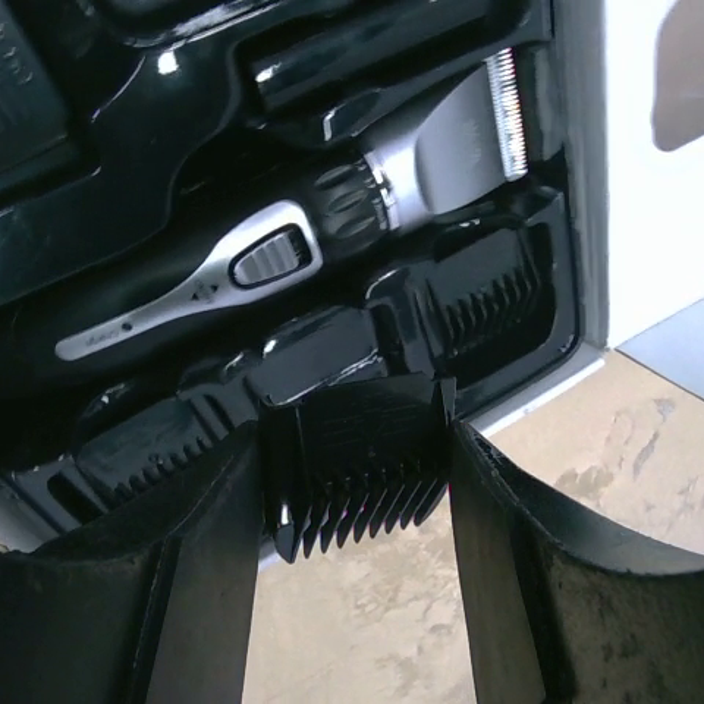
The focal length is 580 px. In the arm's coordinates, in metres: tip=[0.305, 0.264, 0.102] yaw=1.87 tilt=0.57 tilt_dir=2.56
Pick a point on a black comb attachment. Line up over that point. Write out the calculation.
Black comb attachment: at (357, 453)
Going straight down, the gripper lands at: (358, 430)
Offset right in the picture ≈ -0.006 m
Offset up in the picture ≈ 0.002 m
Picture right, in the arm's axes = (cos(yaw), sin(yaw)) = (cos(1.87), sin(1.87)) = (-0.295, 0.956)
Picture up, in the arm's axes = (-sin(yaw), cos(yaw)) = (-0.956, -0.295)
Move = offset right * picture right + offset up * picture up = -0.006 * (-0.295, 0.956) + 0.002 * (-0.956, -0.295) = (0.000, -0.006) m
New position = tip + move = (0.305, 0.264) + (0.000, -0.006) = (0.305, 0.258) m
Distance to move = sqrt(0.000^2 + (-0.006)^2) = 0.006 m
Lined up before the move (within 0.02 m)? 0.006 < 0.02, so yes
